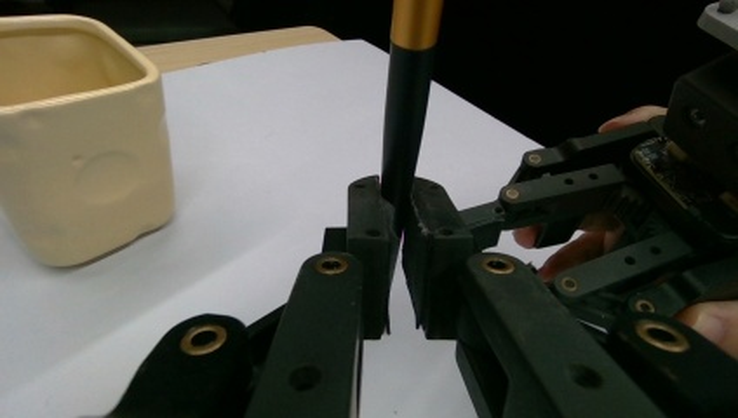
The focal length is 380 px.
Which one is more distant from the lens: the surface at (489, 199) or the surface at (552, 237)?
The surface at (489, 199)
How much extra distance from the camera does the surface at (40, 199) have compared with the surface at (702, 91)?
2.4 inches
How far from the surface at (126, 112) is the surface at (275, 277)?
5.1 inches
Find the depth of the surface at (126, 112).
7.1 inches
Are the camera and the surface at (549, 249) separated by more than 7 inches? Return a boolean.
True
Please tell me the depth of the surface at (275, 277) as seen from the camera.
10.0 inches
